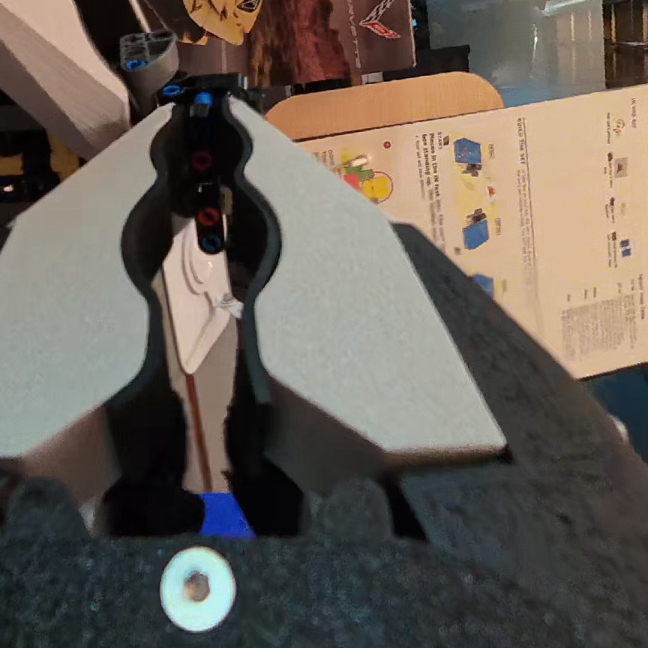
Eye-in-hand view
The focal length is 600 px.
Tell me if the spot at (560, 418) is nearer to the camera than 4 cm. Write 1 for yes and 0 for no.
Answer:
0
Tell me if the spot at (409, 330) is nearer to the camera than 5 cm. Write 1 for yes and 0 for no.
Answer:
0
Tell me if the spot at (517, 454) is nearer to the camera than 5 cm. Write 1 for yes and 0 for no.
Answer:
0
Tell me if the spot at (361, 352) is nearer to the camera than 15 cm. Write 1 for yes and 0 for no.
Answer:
1
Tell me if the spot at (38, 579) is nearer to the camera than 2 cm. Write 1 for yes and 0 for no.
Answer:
0
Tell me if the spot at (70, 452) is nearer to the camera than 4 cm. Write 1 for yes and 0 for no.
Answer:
0
